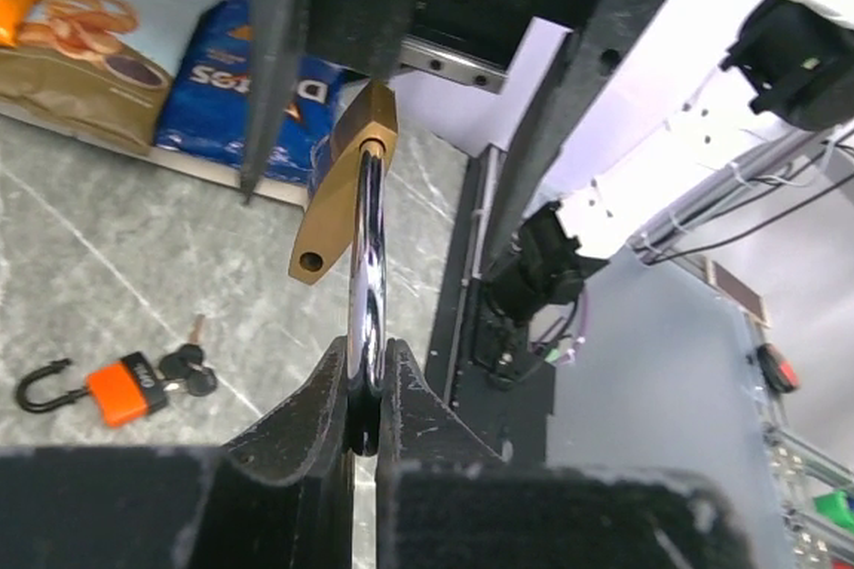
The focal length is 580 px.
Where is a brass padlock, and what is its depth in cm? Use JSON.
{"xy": [369, 121], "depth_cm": 15.9}
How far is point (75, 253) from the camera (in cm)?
46.5
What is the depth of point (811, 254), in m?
1.000
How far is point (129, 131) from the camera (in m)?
0.486
